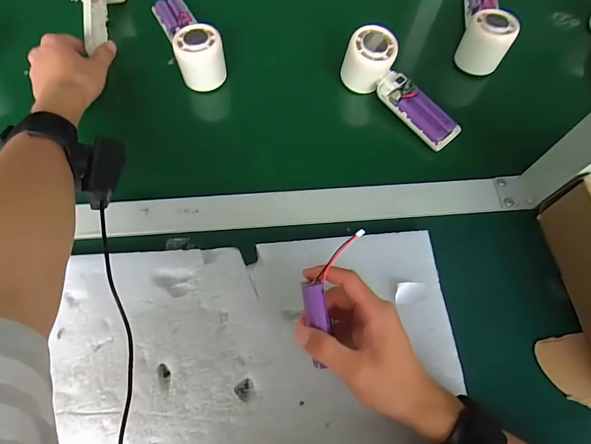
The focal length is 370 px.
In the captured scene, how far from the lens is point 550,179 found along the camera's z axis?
380 mm

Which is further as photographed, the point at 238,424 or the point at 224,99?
the point at 224,99

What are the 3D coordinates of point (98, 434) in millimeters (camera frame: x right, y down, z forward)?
(-166, 179, 296)

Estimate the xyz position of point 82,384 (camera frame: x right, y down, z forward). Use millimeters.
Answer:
(-187, 143, 310)

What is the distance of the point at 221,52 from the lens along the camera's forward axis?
0.448 metres

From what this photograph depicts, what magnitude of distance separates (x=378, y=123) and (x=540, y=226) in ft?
0.745

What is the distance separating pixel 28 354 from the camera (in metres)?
0.187

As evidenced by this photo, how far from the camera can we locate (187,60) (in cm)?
43.5

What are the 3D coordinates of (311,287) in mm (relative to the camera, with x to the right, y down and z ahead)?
(12, 53, 289)

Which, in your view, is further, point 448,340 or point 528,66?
point 528,66

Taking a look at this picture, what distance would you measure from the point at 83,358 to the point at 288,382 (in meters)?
0.187

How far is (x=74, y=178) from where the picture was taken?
0.331 metres

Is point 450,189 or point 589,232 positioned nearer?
point 589,232

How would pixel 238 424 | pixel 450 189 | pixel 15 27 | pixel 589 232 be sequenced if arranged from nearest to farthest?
pixel 238 424 → pixel 589 232 → pixel 450 189 → pixel 15 27

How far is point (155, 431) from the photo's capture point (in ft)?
0.985

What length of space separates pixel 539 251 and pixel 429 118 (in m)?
0.185

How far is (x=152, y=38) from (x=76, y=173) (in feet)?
1.116

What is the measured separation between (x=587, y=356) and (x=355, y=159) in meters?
0.387

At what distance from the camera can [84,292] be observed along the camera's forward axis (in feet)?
1.128

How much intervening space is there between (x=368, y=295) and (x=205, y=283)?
158mm

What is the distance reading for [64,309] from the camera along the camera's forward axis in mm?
338

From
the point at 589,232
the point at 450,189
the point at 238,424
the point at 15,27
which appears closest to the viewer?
the point at 238,424

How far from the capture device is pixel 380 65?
440mm
